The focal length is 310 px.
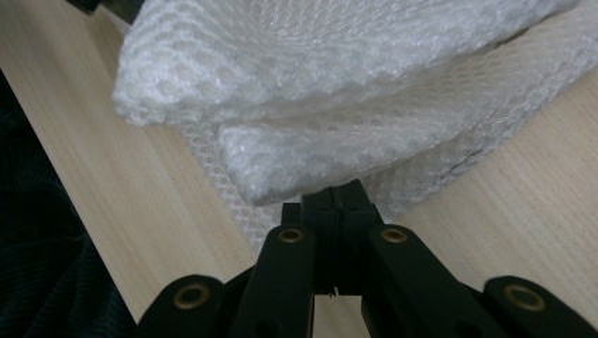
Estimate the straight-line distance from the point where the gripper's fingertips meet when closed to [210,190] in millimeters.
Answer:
44

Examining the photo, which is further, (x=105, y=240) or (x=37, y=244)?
(x=37, y=244)

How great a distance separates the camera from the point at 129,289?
12.2 cm

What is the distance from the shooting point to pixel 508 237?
0.10 meters

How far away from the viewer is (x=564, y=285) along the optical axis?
0.324ft

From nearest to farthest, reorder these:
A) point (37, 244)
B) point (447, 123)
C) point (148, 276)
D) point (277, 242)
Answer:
point (277, 242) → point (447, 123) → point (148, 276) → point (37, 244)

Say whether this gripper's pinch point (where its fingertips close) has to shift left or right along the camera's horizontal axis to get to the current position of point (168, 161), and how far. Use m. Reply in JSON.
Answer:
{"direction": "left", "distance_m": 0.062}

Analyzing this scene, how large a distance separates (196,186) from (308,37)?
0.232ft

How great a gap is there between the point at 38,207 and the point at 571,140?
0.24m

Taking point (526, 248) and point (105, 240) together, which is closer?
point (526, 248)

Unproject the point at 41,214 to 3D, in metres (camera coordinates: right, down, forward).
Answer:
(-0.138, 0.025, 0.163)

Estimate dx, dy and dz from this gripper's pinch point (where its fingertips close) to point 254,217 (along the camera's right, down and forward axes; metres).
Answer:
(-0.025, 0.012, 0.004)

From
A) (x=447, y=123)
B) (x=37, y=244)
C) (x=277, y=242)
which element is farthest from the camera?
(x=37, y=244)

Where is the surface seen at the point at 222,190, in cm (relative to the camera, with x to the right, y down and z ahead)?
(-3.0, 0.9, 12.0)

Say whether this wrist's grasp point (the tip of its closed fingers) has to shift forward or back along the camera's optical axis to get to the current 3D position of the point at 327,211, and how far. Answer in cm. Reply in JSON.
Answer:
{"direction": "back", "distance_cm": 4.3}

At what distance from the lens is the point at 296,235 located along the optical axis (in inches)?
2.60

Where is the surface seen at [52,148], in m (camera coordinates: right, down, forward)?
(-0.109, -0.009, 0.134)

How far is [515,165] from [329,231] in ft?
0.25

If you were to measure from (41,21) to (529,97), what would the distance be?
203mm

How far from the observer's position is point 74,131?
0.439 ft

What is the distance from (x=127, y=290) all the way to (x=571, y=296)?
15.8 cm

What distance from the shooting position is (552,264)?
10.0 centimetres

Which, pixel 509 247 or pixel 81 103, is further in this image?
pixel 81 103

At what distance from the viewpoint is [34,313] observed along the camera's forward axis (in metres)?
0.15

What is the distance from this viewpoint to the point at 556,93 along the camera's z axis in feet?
0.33

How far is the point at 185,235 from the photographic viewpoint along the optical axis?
0.12 metres
